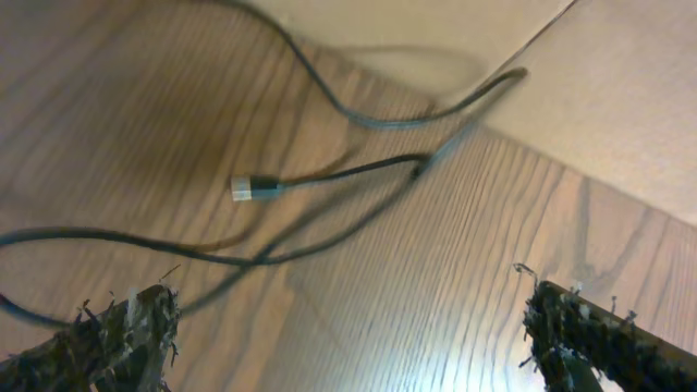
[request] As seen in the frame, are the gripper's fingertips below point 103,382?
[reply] no
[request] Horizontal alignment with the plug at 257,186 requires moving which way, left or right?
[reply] left
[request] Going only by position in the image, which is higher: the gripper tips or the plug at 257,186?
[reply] the plug at 257,186
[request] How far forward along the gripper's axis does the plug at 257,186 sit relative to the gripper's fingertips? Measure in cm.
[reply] 16.4 cm
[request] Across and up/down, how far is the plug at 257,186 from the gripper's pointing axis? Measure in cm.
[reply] left by 6.5 cm, down by 3.0 cm
